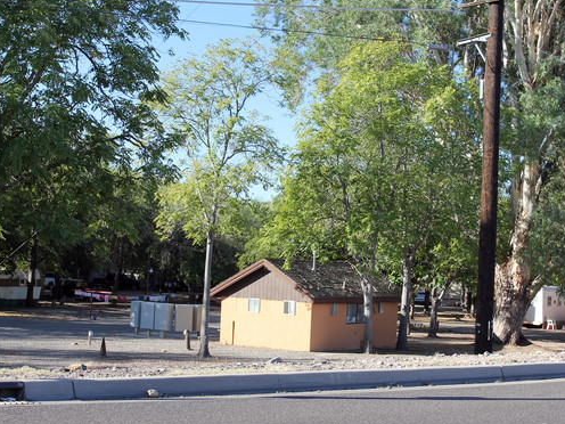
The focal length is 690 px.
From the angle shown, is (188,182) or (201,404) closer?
(201,404)

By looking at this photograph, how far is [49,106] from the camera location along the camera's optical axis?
517 inches

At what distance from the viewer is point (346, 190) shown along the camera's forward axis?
2873 centimetres

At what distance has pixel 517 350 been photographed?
32578 millimetres

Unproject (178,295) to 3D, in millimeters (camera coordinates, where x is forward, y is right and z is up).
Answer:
(63625, -9598, -7710)

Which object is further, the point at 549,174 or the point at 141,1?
the point at 549,174

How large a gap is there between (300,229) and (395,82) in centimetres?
691

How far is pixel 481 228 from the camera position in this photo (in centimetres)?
1670

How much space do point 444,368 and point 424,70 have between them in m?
19.0

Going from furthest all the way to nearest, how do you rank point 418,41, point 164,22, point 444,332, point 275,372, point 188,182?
point 444,332
point 418,41
point 188,182
point 164,22
point 275,372

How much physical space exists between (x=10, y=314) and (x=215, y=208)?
2674 centimetres

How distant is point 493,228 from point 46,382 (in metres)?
11.4

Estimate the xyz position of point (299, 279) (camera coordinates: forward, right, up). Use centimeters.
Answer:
(3139, 75, -307)

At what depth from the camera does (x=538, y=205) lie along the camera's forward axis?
3140cm

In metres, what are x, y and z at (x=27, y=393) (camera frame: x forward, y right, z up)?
(8.25, -3.05, -2.17)

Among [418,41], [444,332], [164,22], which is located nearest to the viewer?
[164,22]

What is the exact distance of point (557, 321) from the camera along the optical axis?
51910 millimetres

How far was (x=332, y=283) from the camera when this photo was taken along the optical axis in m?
32.8

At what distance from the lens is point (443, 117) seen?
27.2 m

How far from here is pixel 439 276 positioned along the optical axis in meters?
36.1

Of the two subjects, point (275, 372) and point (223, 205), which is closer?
point (275, 372)

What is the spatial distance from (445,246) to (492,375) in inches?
779

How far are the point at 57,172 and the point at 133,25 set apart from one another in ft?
12.8
